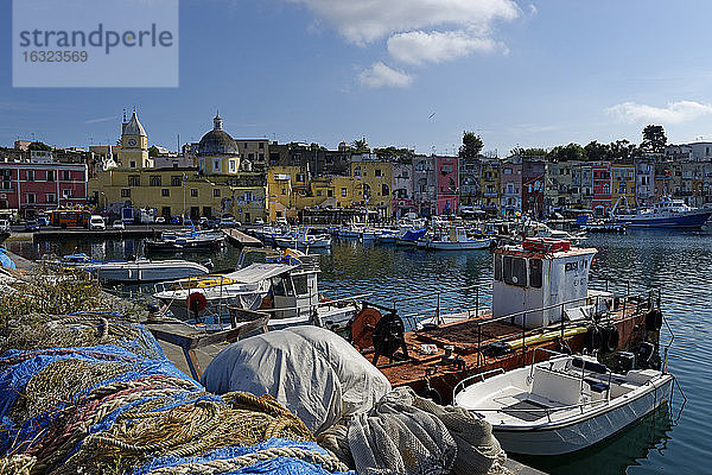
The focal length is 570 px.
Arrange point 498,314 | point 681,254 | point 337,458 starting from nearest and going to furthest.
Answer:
point 337,458, point 498,314, point 681,254

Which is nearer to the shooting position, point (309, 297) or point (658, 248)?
point (309, 297)

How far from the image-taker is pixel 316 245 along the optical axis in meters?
51.0

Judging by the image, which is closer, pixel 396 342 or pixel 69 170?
pixel 396 342

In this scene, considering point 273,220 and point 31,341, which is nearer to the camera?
point 31,341

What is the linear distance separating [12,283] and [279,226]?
5066 centimetres

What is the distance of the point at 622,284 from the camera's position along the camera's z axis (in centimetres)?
3175

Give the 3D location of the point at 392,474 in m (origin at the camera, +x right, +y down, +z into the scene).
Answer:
(0.28, 1.84, 4.41)

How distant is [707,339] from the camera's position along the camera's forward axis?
19.4 m

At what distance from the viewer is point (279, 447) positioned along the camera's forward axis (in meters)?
4.00

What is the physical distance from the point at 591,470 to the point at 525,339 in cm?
330

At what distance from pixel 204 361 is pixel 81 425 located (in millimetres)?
7092

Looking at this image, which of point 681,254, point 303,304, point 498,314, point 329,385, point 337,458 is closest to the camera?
point 337,458

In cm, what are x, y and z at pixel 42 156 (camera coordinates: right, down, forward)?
(-3924, -1016, 7075)

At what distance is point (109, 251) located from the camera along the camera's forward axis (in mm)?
47156

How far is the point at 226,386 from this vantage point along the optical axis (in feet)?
19.6

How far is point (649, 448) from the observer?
11.7 m

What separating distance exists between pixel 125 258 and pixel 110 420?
41805 millimetres

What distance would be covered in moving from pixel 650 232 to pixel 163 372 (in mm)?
74481

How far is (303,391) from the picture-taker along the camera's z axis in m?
5.67

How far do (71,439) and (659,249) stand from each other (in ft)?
177

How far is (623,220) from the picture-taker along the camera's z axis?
253 ft

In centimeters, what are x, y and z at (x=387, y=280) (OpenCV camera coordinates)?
(188, 259, 3378)
